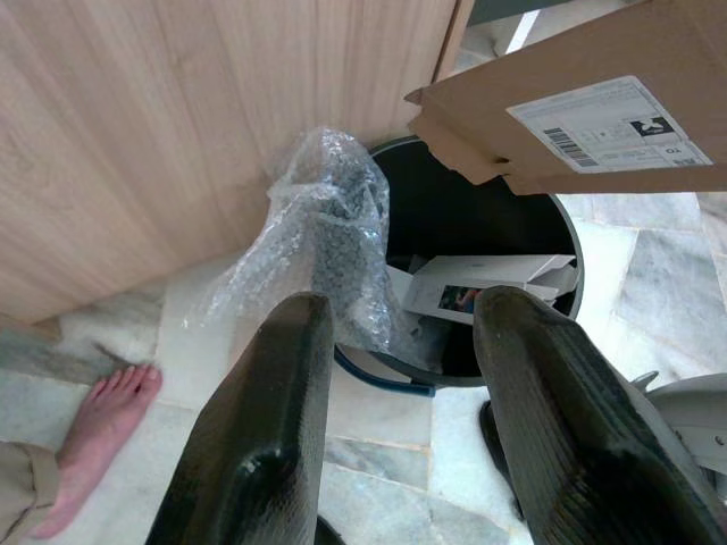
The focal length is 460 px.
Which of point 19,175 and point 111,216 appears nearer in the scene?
point 19,175

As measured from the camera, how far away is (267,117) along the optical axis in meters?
0.44

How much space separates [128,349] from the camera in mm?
682

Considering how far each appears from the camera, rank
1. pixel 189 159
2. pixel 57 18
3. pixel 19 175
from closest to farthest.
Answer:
pixel 57 18 → pixel 19 175 → pixel 189 159

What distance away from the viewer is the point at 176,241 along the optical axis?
56.6 centimetres

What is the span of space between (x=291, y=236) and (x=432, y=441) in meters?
0.40

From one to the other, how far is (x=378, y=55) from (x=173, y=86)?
0.18 m

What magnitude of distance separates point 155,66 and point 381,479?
57.1 centimetres

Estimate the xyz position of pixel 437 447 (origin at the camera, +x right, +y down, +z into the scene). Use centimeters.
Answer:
(10.1, 25.3, 67.9)

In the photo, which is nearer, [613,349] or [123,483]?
[123,483]

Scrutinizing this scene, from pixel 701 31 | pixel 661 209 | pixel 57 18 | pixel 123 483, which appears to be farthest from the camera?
pixel 661 209

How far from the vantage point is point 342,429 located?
672mm

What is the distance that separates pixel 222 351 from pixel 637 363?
670mm

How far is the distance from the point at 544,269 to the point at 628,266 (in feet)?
1.41

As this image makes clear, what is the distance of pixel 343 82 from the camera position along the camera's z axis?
440 mm

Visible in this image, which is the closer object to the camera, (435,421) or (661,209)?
(435,421)

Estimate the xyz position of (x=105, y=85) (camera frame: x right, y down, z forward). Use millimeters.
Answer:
(-186, -133, 329)

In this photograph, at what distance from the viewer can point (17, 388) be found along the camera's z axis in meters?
0.65

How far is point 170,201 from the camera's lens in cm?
48.5

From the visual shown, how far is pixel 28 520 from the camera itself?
1.551 ft

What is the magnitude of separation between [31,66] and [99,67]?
0.124 ft

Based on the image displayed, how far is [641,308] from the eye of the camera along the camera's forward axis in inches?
31.85

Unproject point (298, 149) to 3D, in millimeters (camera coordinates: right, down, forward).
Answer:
(-72, -128, 481)
